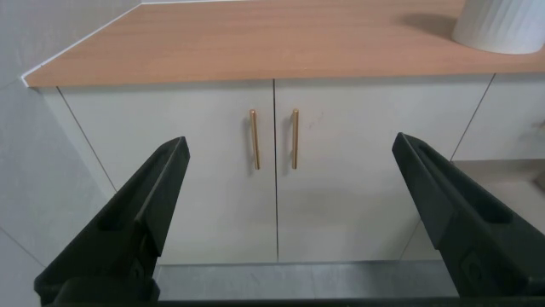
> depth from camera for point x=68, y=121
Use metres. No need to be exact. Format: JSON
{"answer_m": 0.56}
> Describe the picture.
A gripper's two fingers frame a low cabinet with closed doors, with a ribbed container standing on its top.
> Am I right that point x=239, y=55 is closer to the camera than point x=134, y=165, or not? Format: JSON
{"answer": true}
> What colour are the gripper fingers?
Black.
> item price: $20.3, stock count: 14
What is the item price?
The item price is $20.3.
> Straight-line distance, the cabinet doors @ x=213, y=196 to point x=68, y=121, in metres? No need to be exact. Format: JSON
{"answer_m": 0.36}
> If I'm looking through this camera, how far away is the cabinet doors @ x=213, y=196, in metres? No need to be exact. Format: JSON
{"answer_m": 0.72}
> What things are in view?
A cabinet with two handles, a countertop, a ribbed container, a wall and two gripper fingers are in view.
